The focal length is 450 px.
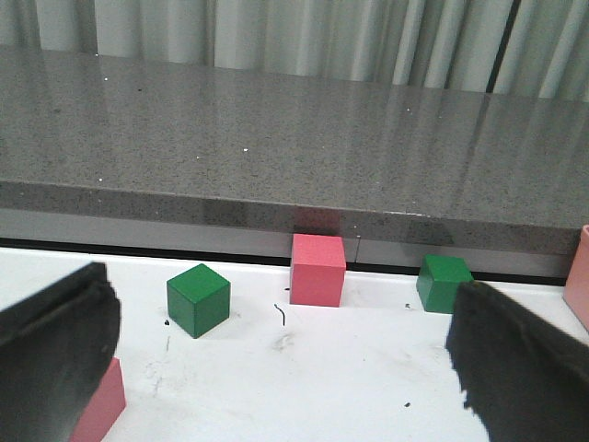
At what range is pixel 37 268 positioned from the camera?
538 mm

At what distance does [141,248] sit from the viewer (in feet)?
1.903

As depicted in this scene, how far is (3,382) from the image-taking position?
63 millimetres

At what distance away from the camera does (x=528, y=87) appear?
3.672ft

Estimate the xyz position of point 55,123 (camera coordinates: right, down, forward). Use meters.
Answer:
(-0.358, -0.115, 0.681)

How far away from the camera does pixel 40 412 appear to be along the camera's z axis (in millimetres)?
73

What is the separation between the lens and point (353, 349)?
472mm

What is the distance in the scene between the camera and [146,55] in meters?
1.091

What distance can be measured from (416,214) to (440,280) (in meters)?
0.083

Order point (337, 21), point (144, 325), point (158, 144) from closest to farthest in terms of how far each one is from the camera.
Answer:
1. point (144, 325)
2. point (158, 144)
3. point (337, 21)

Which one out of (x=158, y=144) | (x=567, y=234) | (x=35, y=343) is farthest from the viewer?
(x=158, y=144)

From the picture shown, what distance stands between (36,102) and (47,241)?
29.7 cm

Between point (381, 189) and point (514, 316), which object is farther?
point (381, 189)

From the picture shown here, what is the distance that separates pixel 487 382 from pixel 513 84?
1.177m

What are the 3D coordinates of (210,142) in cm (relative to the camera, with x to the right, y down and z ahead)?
(-12.7, -8.7, 67.5)

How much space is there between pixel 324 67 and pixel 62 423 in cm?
109.5

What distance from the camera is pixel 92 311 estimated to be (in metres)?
0.084

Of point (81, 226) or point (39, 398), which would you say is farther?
point (81, 226)

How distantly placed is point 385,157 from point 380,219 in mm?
166

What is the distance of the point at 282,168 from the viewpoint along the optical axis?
62.2 cm

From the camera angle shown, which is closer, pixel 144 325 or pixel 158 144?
pixel 144 325

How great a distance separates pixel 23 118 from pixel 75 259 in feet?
0.904

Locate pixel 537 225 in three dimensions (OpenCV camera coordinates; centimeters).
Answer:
(29.1, 2.9, 54.6)
